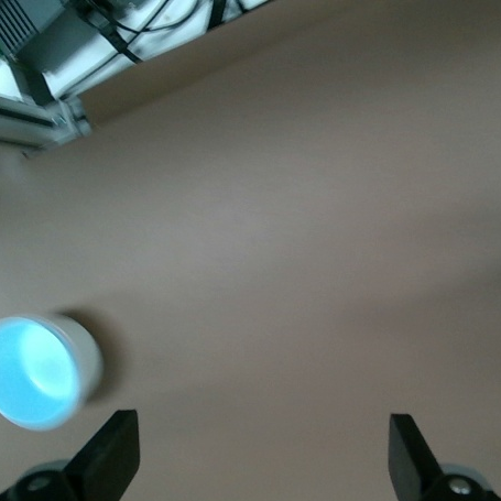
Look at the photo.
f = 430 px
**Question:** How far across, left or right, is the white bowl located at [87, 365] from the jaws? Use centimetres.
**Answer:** Left 21.9 centimeters.

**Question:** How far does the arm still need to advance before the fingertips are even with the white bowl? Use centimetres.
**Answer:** About 30.3 centimeters.

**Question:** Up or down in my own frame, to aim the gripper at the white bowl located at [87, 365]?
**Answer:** Down.

